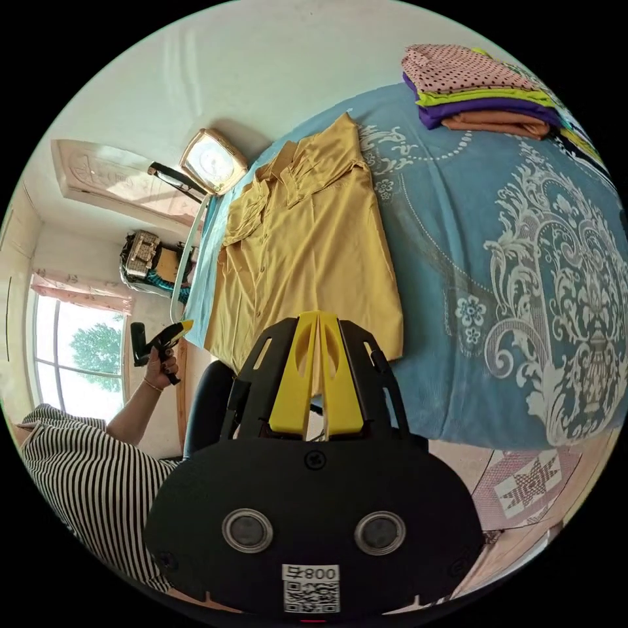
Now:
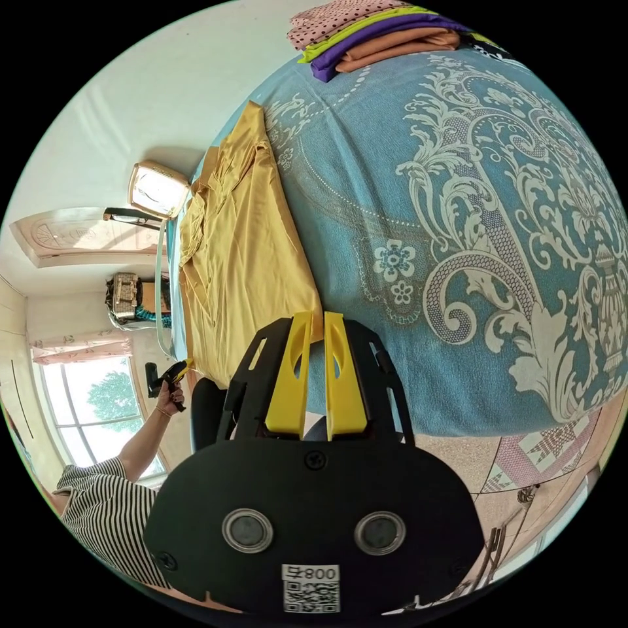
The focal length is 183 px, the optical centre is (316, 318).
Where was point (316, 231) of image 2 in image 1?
[411, 267]
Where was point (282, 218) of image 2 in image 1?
[382, 244]
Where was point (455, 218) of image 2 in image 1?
[514, 294]
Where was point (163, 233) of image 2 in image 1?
[204, 207]
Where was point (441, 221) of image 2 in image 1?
[505, 293]
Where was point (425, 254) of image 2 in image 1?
[492, 313]
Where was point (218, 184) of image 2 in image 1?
[292, 180]
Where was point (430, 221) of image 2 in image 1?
[499, 291]
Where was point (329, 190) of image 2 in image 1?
[428, 237]
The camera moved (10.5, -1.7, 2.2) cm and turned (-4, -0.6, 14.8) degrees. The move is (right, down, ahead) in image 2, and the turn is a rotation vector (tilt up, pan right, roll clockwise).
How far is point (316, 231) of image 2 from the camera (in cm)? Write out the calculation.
In image 1: (411, 267)
Lens distortion: too large to triangulate
Estimated depth ≈ 18.9 cm
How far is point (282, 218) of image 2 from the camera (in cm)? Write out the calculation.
In image 1: (382, 244)
Lens distortion: too large to triangulate
Estimated depth ≈ 20.4 cm
